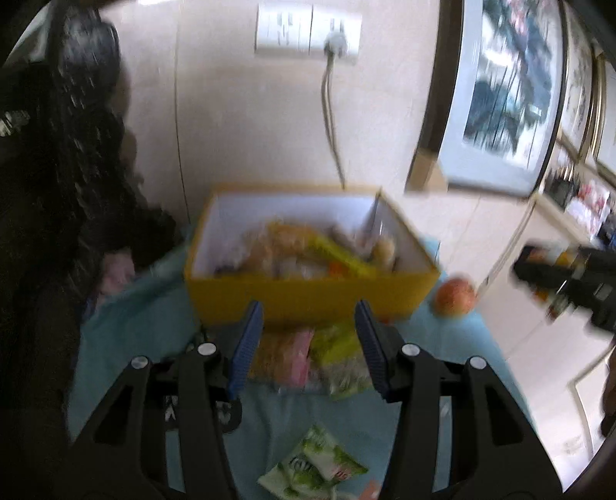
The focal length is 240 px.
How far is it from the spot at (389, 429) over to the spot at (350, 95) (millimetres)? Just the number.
517
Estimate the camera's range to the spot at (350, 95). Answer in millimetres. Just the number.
355
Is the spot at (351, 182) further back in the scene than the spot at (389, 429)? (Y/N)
Y
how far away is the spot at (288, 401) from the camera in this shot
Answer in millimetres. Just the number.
246
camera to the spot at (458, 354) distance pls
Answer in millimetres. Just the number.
303
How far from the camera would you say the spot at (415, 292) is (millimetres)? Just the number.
306
